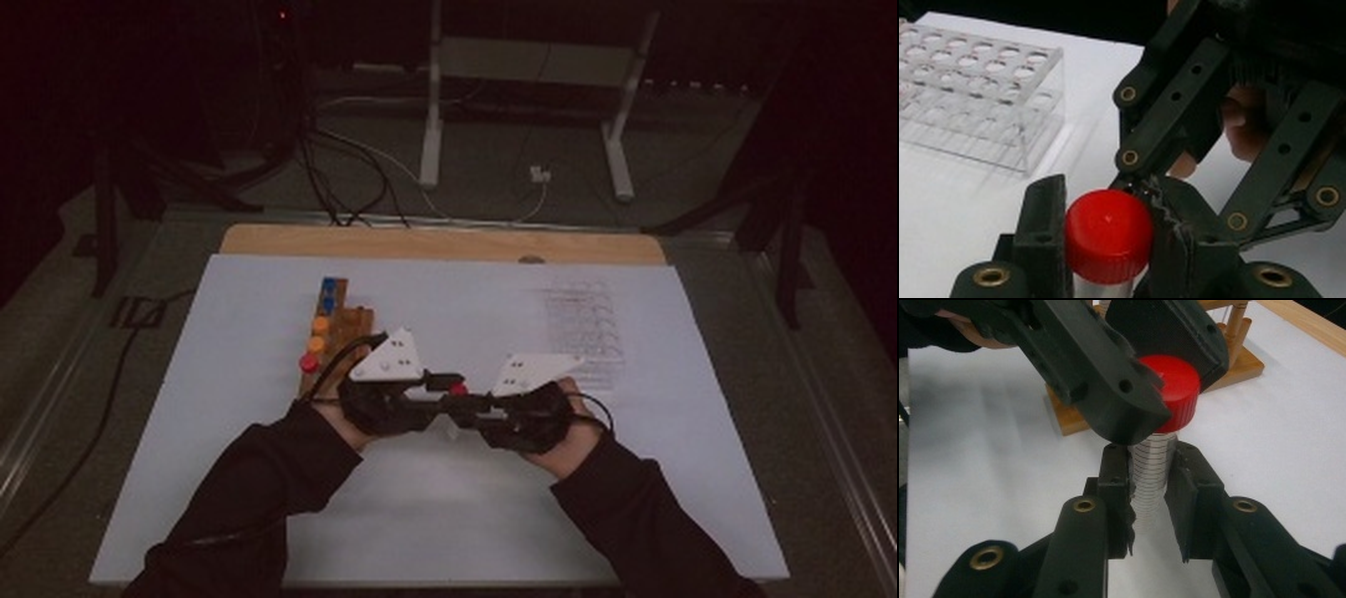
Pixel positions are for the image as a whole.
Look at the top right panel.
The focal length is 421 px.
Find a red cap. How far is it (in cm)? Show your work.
Pixel: (1107, 232)
Endpoints: (1108, 190), (1108, 283)
Size in pixels = 283 - 190 = 93 px
Actual size ≈ 2.0 cm
Depth = focal length · actual size / size in pixels = 421 · 2.0 / 93 = 9.1 cm
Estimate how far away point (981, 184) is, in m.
0.33
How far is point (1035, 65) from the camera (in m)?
0.32
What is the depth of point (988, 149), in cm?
35.6
